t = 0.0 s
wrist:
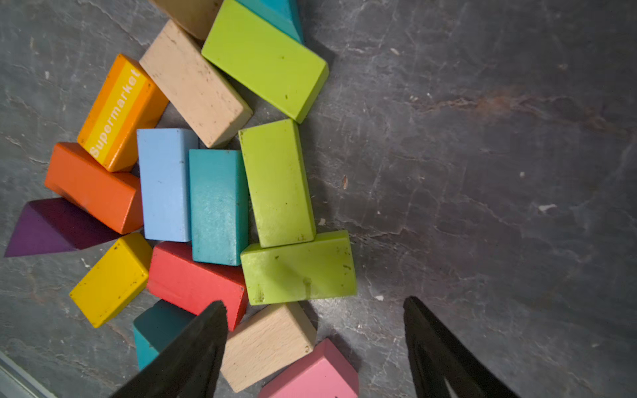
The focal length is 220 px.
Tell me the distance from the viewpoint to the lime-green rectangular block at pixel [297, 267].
120mm

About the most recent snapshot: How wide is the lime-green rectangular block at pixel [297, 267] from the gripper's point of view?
29mm

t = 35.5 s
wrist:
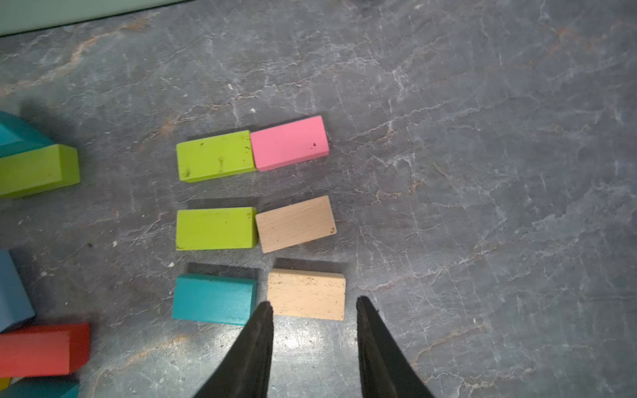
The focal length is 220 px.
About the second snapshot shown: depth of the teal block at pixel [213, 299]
172mm

